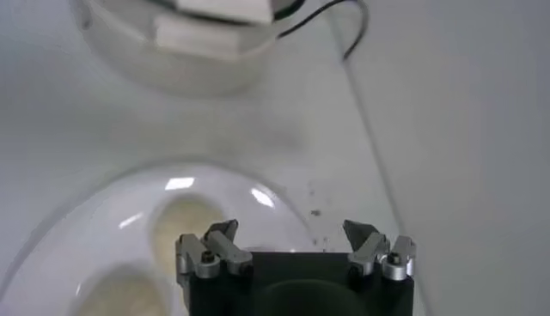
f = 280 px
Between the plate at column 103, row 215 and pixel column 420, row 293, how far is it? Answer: About 40.7 cm
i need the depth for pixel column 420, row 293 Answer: About 38.1 cm
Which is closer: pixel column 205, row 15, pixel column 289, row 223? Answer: Pixel column 205, row 15
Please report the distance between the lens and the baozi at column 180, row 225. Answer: About 31.5 cm
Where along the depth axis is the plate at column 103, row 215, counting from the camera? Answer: About 29.0 cm
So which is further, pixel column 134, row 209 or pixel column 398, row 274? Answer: Pixel column 134, row 209
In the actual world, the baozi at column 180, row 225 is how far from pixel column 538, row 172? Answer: About 39.7 cm
